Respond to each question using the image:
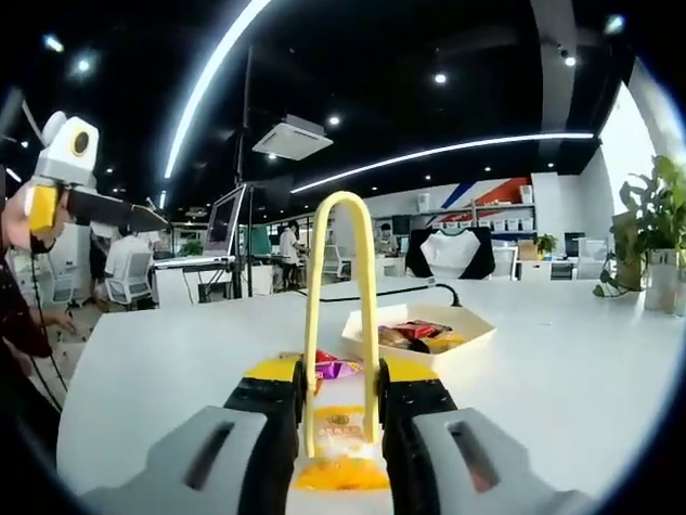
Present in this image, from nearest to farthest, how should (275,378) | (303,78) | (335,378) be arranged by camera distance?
1. (275,378)
2. (335,378)
3. (303,78)

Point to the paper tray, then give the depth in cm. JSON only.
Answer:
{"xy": [414, 336], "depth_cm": 25.2}

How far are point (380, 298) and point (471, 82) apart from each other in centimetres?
292.5

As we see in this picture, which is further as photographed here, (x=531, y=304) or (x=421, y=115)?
(x=421, y=115)

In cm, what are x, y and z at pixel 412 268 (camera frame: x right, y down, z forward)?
(35.9, 5.6, 114.6)

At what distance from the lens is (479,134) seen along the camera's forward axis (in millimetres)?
2976

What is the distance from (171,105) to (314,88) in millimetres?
1969

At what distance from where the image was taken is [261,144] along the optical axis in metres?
2.96

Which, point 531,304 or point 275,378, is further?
point 531,304

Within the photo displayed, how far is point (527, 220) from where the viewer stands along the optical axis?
335.6 centimetres

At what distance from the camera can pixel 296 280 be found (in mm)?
4830

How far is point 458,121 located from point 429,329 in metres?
3.73

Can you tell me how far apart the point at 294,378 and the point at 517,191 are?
537.3 centimetres

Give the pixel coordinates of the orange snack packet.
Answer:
(341,458)

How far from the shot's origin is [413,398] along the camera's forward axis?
6.6 cm

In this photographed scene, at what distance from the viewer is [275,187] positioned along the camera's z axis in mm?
1902

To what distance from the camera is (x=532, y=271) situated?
183.2cm

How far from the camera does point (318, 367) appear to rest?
0.20 m

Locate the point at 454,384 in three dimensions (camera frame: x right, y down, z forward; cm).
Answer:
(10.7, 12.2, 17.5)
